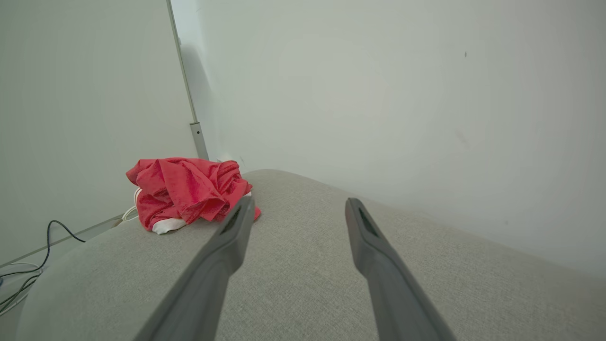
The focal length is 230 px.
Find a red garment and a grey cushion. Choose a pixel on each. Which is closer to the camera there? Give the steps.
Red garment: at (194, 187), depth ≈ 34.6 cm
Grey cushion: at (505, 296), depth ≈ 22.4 cm
Depths: 22.4 < 34.6
Closer to the camera: grey cushion
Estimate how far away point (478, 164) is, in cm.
49.0
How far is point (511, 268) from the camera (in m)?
0.263
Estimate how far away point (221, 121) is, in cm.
115.3
